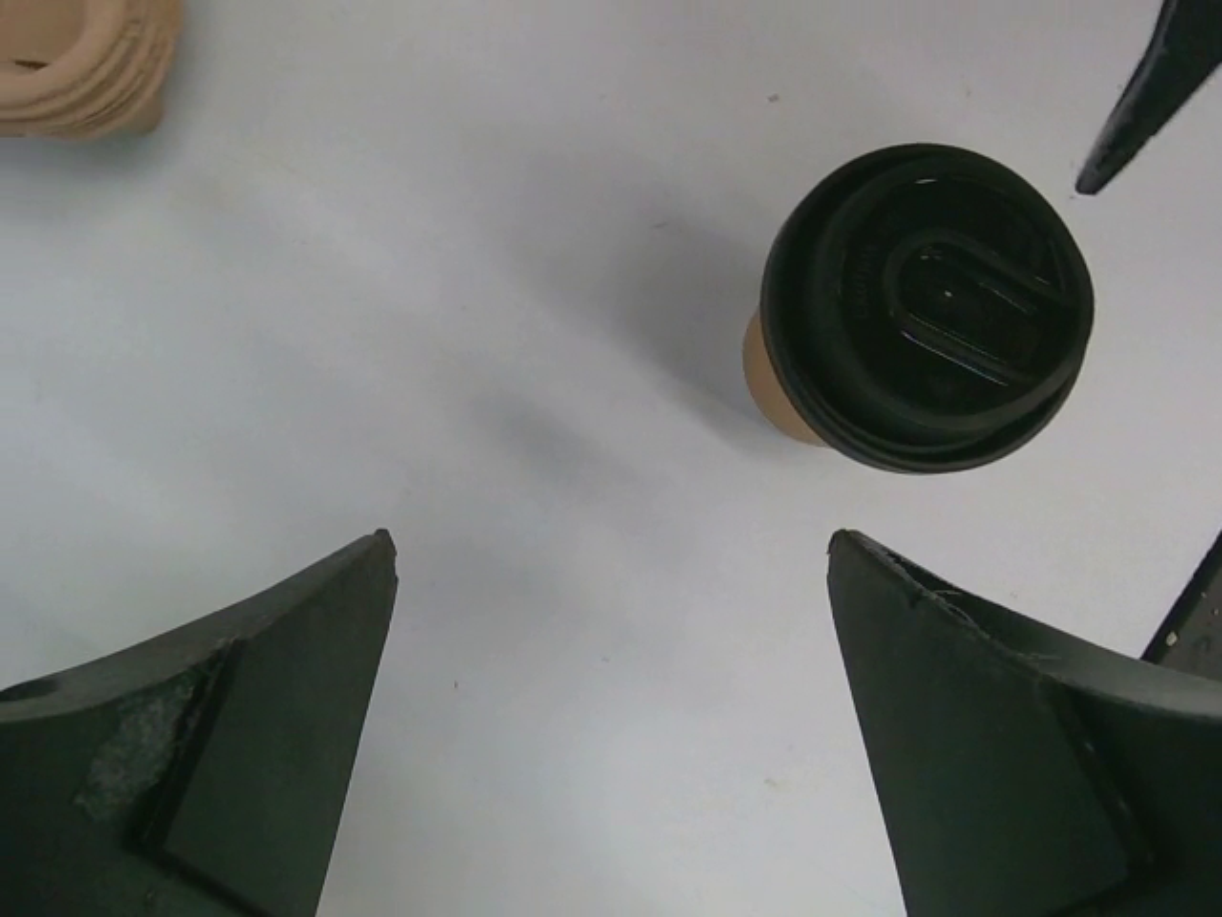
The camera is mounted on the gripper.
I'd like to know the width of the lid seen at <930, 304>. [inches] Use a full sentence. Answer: A grasp on the lid seen at <930, 304> requires a jaw opening of about 3.2 in.
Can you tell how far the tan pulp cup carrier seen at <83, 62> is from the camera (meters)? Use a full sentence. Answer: From the viewpoint of this photo, the tan pulp cup carrier seen at <83, 62> is 0.216 m away.
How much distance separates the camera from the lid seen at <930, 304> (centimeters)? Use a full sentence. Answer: The lid seen at <930, 304> is at a depth of 18.8 cm.
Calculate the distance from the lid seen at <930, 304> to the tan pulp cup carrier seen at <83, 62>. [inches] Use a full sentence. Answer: The vector from the lid seen at <930, 304> to the tan pulp cup carrier seen at <83, 62> has a length of 9.8 in.
